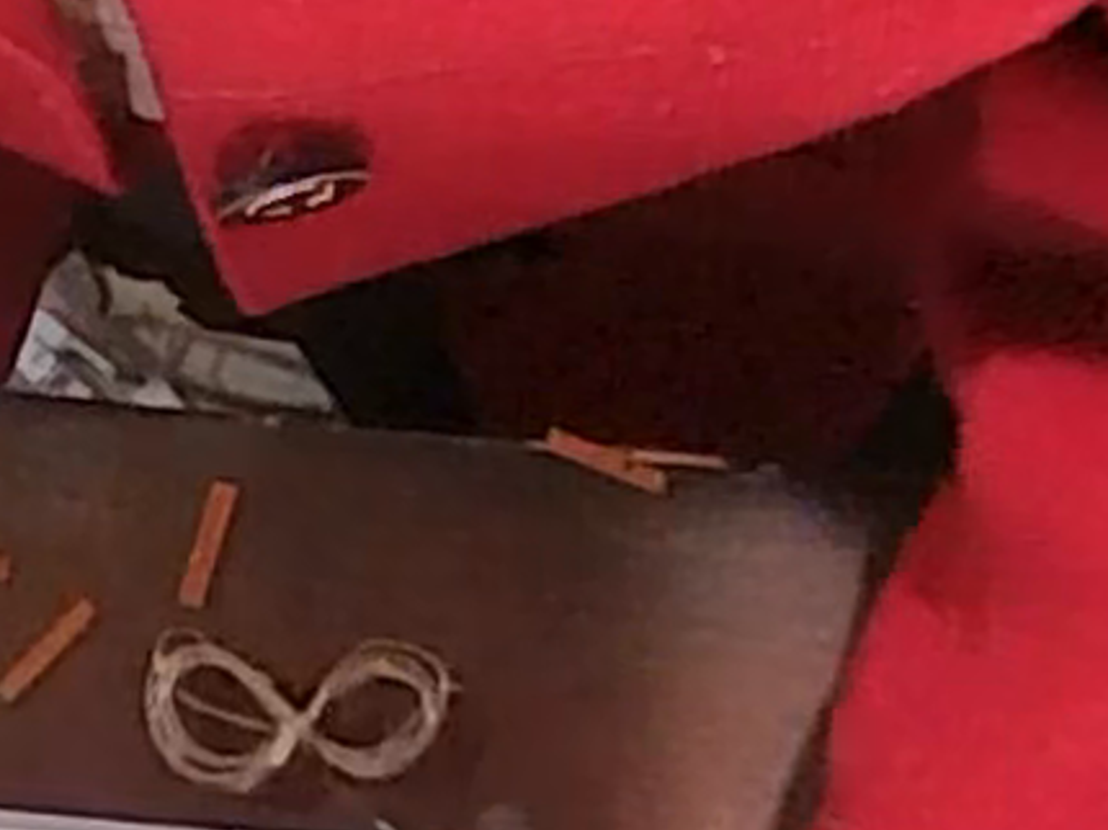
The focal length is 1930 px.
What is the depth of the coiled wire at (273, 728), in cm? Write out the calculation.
Edges: (140, 705), (449, 719)
True size ≈ 5.3 cm
Size in the image = √((449 − 140)² + (719 − 705)²) = 309 px
Depth = focal length × true size / size in the image = 1930 × 5.3 / 309 = 33.1 cm
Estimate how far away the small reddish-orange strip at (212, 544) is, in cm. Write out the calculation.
Edges: (226, 479), (189, 609)
True size ≈ 2.4 cm
Size in the image = √((226 − 189)² + (609 − 479)²) = 135 px
Depth = focal length × true size / size in the image = 1930 × 2.4 / 135 = 34.3 cm
